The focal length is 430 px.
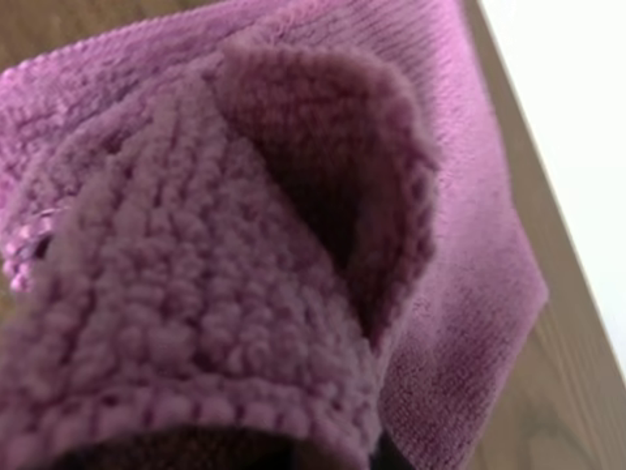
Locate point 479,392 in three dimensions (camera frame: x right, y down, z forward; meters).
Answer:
(0.047, 0.044, 0.119)

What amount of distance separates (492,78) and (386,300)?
169mm

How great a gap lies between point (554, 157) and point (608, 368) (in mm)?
138

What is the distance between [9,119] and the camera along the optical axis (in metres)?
0.078

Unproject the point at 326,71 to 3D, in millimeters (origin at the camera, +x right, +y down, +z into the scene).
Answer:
(2, -27, 69)

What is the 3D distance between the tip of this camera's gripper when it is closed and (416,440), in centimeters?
3.4

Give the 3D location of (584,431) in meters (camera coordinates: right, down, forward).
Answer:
(0.152, 0.110, 0.235)

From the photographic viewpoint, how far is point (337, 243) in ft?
0.250

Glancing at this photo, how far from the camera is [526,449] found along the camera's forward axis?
0.643ft

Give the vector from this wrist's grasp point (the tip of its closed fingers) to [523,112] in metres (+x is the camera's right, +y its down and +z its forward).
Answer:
(0.108, -0.096, 0.119)

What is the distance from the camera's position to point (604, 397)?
10.02 inches

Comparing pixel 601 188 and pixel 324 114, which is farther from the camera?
pixel 601 188

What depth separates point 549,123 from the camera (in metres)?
0.224

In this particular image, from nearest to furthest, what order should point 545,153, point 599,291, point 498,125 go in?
point 498,125 → point 545,153 → point 599,291

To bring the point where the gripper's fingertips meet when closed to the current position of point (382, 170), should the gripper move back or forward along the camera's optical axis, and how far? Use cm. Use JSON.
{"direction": "back", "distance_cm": 2.7}

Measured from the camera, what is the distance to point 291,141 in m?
0.073

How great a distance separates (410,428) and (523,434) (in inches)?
4.87

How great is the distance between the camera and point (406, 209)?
0.221ft

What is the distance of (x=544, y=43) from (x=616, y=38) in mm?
29

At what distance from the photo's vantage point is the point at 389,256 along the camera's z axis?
0.231 ft

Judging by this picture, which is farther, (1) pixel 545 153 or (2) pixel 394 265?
(1) pixel 545 153

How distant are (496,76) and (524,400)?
153mm

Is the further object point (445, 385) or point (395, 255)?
point (445, 385)

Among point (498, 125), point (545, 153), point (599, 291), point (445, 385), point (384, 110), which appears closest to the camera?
point (384, 110)

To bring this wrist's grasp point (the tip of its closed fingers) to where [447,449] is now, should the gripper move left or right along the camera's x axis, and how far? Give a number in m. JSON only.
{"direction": "right", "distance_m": 0.036}

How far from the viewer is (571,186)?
0.235 metres
